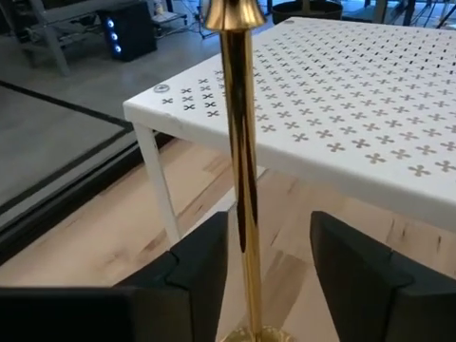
[request] Estimate the left/right move needed to align the gripper with the tall gold holder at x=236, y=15. (Unit: metres)
[reply] Should be 0.011m left.
[request] What depth would a depth sensor at the camera report for the tall gold holder? (Unit: metres)
[reply] Somewhere near 0.052m.
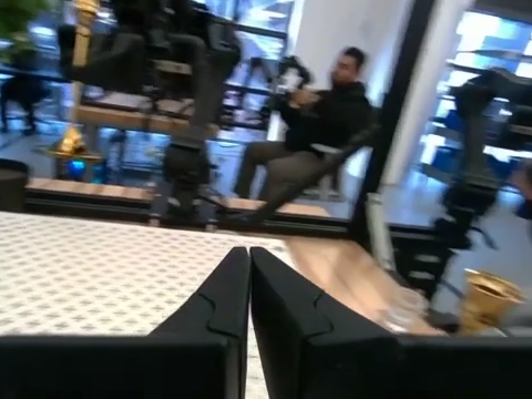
[request] Estimate the left/right move needed to align the gripper with the tall gold holder at x=494, y=295. (Unit: metres)
[reply] Should be 0.170m right.
[request] What depth would a depth sensor at the camera report for the tall gold holder at x=494, y=295? (Unit: metres)
[reply] Somewhere near 0.231m.
